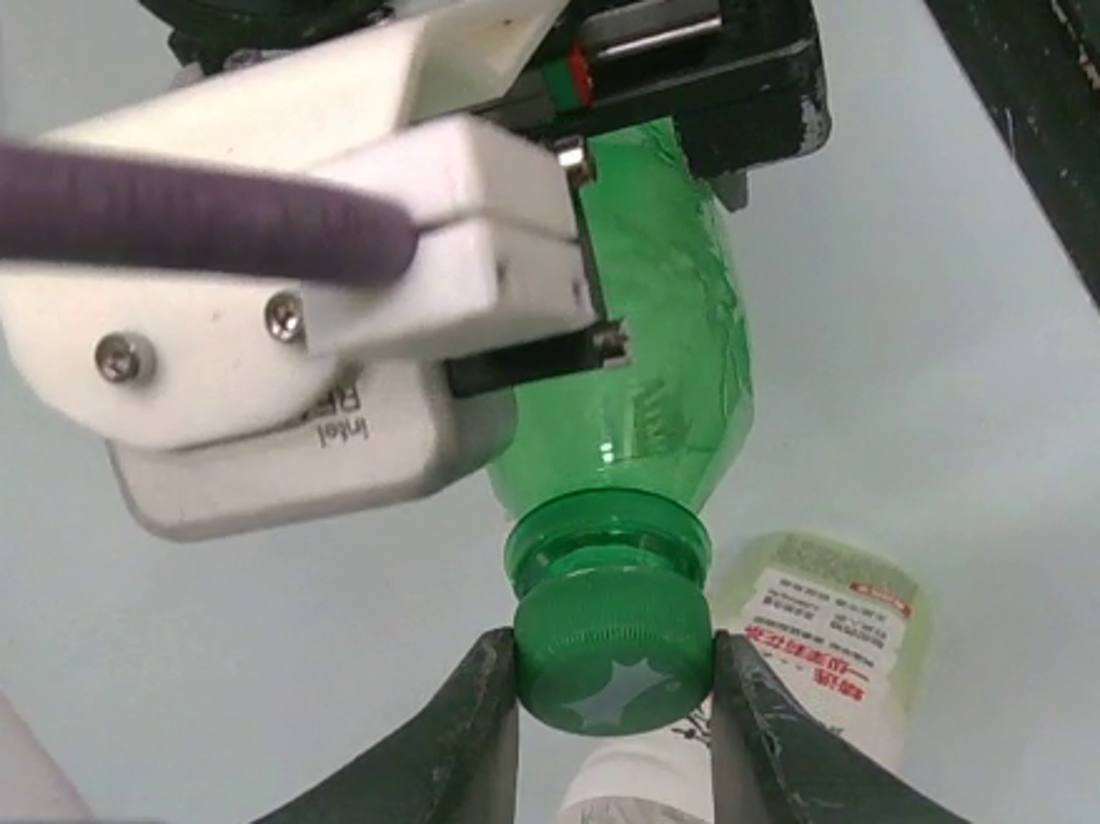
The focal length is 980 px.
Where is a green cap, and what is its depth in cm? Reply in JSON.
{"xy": [615, 637], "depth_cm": 13.3}
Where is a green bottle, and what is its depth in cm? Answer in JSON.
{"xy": [605, 479], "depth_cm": 15.9}
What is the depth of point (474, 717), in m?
0.111
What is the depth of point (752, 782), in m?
0.088
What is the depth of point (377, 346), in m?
0.089
